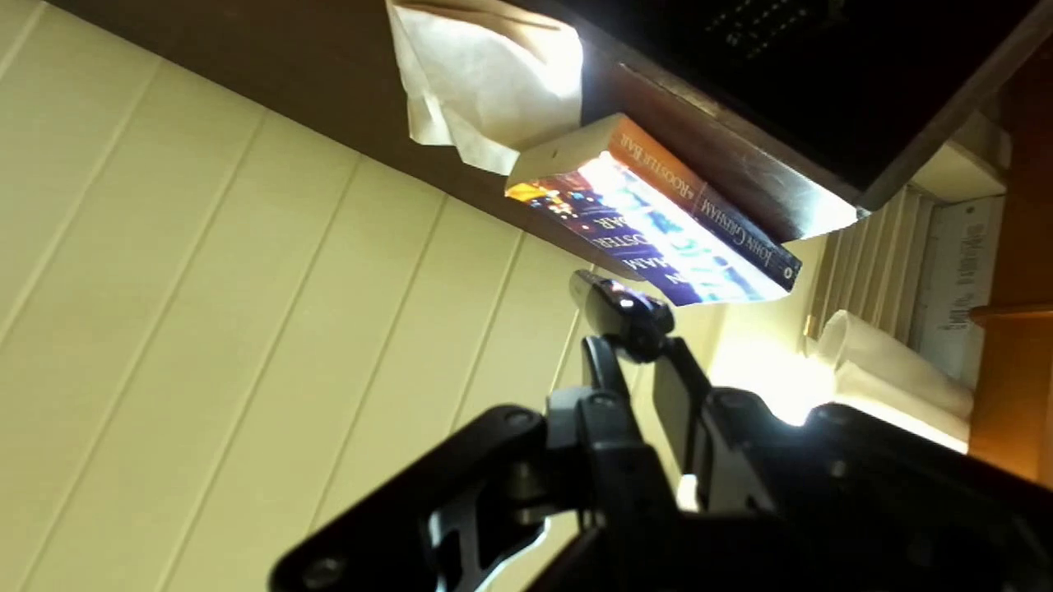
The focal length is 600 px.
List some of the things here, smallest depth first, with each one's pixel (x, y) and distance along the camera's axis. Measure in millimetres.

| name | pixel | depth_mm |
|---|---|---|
| white paper napkin | [492, 80] | 339 |
| paperback book | [607, 181] | 356 |
| white paper roll | [846, 338] | 667 |
| white cardboard box | [957, 270] | 855 |

